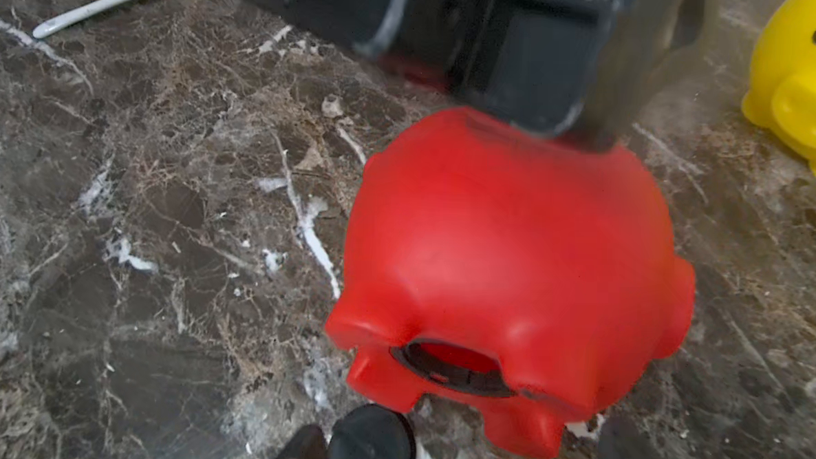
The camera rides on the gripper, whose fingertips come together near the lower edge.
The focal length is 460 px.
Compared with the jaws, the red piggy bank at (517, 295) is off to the right.
